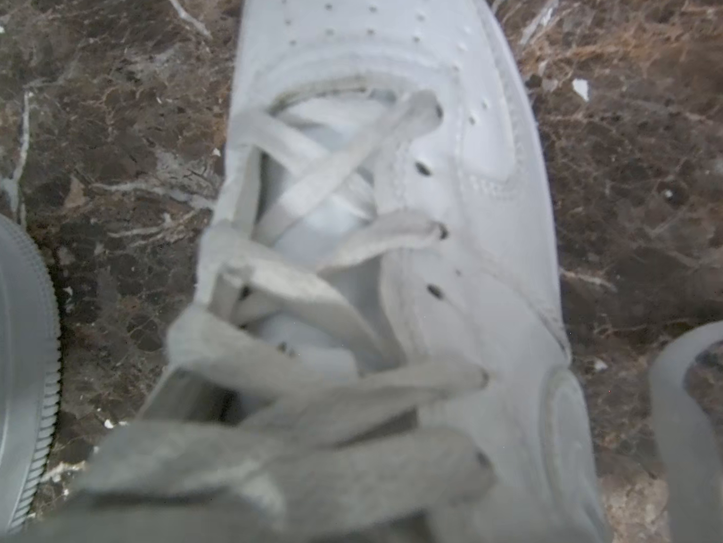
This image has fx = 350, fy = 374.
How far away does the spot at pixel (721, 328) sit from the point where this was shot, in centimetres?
12 cm
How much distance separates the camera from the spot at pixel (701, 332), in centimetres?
12 cm
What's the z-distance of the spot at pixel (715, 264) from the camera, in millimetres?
119 mm
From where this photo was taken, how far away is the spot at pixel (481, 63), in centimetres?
11 cm
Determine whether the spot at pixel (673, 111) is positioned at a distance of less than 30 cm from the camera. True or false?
true
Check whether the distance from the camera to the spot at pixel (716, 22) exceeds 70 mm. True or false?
true
